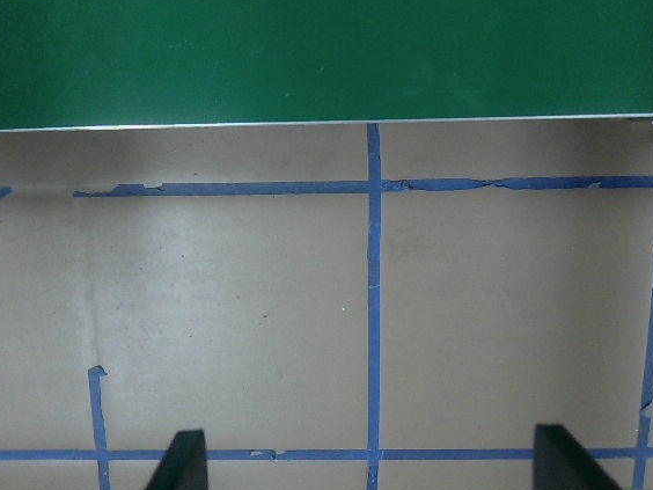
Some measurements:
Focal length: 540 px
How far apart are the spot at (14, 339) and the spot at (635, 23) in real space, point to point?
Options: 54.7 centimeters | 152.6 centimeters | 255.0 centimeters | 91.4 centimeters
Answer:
54.7 centimeters
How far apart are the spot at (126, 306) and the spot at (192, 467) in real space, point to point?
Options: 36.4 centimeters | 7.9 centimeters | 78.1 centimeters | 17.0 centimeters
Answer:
36.4 centimeters
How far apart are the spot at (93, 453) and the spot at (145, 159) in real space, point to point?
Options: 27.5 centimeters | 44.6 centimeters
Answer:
27.5 centimeters
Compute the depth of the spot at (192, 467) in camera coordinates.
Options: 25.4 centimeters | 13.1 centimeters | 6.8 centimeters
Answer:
13.1 centimeters
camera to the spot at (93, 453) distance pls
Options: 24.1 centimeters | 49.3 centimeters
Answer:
49.3 centimeters
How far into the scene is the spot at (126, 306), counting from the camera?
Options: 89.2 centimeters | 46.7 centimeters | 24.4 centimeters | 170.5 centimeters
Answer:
46.7 centimeters
